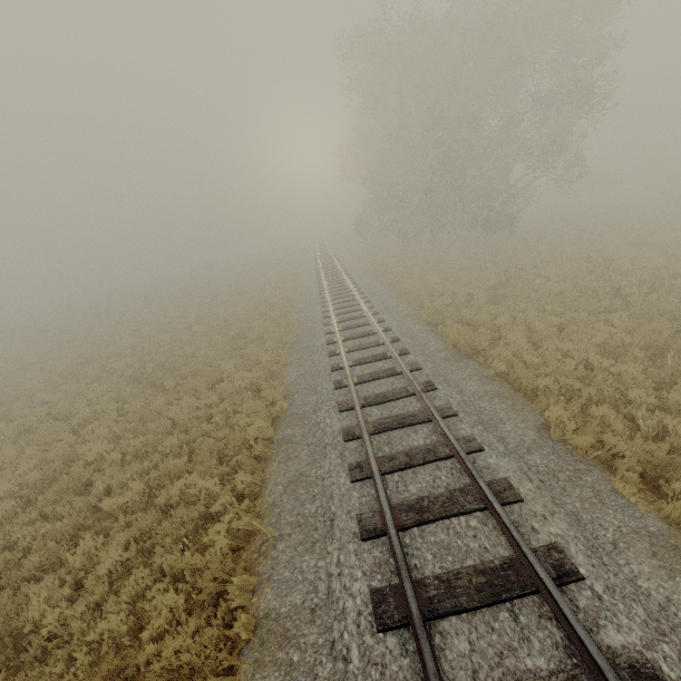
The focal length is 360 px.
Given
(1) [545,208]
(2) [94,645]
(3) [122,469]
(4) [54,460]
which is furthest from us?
(1) [545,208]

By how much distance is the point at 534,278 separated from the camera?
1762cm

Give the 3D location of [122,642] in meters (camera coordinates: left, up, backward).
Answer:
(3.14, -4.35, -5.22)

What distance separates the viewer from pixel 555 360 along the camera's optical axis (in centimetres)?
930

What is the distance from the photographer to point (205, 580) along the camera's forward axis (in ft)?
18.1

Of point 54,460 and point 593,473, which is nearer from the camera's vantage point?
point 593,473

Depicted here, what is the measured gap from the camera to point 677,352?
8.67 m

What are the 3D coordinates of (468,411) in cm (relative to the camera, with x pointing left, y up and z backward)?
(-279, -155, -774)

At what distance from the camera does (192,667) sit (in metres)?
4.36

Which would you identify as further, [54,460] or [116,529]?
[54,460]

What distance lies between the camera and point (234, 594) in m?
5.25

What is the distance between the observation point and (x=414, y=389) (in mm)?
8876

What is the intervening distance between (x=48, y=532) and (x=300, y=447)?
16.7 ft

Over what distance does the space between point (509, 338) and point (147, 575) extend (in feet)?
36.5

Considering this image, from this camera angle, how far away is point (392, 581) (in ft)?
15.2

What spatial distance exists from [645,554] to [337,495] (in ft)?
14.0

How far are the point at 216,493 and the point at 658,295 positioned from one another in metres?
15.5

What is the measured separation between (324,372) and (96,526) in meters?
6.49

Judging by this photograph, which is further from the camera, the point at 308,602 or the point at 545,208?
the point at 545,208

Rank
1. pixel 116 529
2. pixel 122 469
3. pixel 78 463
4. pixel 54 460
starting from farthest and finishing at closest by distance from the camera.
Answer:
pixel 54 460
pixel 78 463
pixel 122 469
pixel 116 529

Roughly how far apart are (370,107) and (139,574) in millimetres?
29700

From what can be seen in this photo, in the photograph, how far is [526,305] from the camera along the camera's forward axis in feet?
44.5
